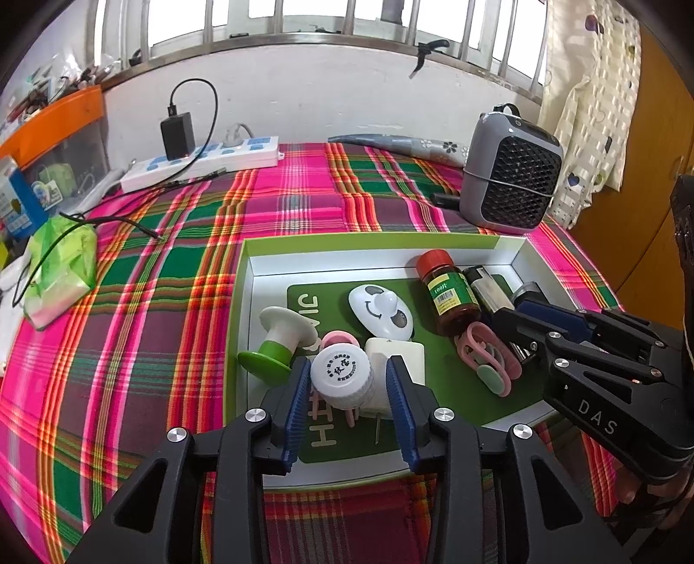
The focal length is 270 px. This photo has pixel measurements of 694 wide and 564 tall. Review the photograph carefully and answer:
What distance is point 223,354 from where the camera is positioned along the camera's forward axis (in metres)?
0.146

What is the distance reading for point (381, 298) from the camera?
5.96 inches

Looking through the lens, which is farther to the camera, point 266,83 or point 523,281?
point 266,83

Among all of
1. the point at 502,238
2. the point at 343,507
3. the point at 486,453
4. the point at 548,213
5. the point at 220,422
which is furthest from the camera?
the point at 548,213

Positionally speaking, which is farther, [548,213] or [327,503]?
[548,213]

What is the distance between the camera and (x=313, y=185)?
11.67 inches

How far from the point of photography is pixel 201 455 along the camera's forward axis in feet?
0.199

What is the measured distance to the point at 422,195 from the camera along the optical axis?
303 millimetres

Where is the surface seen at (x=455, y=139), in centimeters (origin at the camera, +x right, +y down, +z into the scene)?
(27.5, -39.3, 55.1)

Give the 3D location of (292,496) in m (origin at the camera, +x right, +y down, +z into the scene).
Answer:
(-0.026, 0.097, 0.100)

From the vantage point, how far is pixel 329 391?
0.105 m

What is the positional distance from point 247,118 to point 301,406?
548 mm

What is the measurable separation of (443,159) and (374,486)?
0.437 metres

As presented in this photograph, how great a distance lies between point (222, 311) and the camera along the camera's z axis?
6.55 inches

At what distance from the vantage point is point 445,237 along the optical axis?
0.617 feet

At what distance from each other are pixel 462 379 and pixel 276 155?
33.5cm

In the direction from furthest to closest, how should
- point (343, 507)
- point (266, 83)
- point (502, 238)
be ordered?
1. point (266, 83)
2. point (502, 238)
3. point (343, 507)

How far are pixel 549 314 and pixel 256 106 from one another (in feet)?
1.855

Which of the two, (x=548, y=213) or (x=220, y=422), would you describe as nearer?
(x=220, y=422)

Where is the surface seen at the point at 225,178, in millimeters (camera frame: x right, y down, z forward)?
(-155, -150, 296)

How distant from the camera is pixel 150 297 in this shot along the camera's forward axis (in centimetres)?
16.6

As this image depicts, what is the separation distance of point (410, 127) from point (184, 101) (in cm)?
49.7

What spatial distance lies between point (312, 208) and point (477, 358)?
196mm
